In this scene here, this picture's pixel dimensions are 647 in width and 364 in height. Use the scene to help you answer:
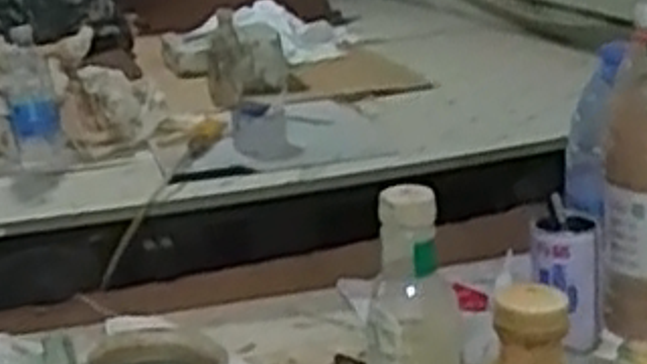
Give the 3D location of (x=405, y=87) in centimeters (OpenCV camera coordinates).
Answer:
(15.1, -17.3, 219.7)

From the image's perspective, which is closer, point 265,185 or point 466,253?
point 466,253

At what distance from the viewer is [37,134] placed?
1.765 metres

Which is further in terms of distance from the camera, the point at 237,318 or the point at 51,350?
the point at 237,318

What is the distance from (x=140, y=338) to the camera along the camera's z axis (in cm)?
110.5

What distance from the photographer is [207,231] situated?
1.682m

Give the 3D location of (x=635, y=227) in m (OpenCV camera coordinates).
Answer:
(0.283, 0.041, 1.077)

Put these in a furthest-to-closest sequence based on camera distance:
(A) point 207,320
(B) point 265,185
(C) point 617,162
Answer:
(B) point 265,185 > (A) point 207,320 > (C) point 617,162

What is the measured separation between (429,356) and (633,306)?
11.61 inches

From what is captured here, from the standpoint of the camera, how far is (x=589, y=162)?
123.4 cm

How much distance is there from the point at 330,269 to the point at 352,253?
0.096ft

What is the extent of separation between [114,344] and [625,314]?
481 millimetres

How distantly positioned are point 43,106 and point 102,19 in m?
0.641

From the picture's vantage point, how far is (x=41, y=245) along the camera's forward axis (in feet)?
5.139

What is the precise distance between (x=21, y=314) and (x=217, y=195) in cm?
51.7

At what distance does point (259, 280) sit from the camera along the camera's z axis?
4.067 feet

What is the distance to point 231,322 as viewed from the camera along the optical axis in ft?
3.984

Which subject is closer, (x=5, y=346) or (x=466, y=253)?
(x=5, y=346)

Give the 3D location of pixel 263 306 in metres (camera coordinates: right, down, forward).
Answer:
(-0.062, 0.130, 1.236)

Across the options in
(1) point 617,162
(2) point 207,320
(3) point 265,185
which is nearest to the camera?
(1) point 617,162

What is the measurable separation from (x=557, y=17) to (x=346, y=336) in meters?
1.472

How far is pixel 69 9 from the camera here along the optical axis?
221.9cm

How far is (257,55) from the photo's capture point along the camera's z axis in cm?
208.1
